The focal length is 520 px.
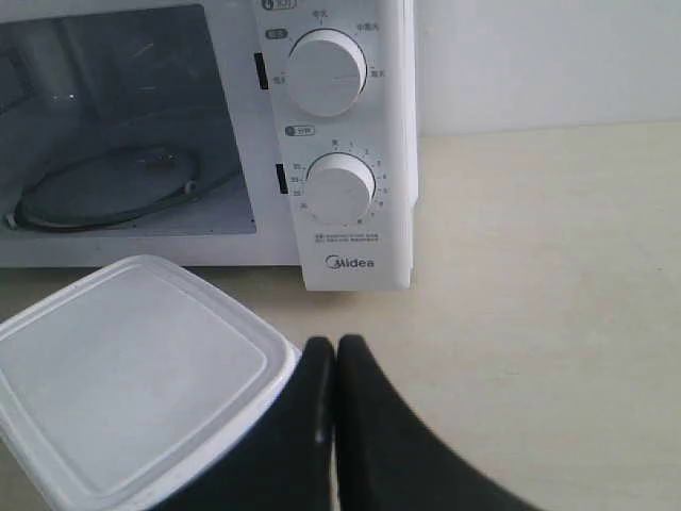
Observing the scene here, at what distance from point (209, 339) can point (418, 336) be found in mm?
148

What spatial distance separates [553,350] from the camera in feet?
1.141

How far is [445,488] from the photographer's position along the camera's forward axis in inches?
2.48

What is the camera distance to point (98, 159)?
1.867 feet

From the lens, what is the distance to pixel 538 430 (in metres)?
0.300

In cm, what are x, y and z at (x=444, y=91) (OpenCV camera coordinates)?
(12.7, -17.0, 63.1)

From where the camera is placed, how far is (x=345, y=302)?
1.355ft

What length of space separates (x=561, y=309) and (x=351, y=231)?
0.531 ft

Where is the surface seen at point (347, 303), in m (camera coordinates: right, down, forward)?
(0.007, 0.056, 0.411)

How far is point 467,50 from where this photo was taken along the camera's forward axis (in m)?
0.599

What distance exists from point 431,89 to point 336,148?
0.346 meters

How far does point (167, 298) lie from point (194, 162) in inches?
8.64

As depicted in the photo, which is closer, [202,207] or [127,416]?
[127,416]

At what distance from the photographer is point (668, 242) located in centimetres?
42.9

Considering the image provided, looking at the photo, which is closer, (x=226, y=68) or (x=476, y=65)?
(x=226, y=68)

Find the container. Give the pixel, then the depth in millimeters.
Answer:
(129, 373), 294 millimeters

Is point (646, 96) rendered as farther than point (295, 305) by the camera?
Yes

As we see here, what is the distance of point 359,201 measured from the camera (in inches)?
13.05
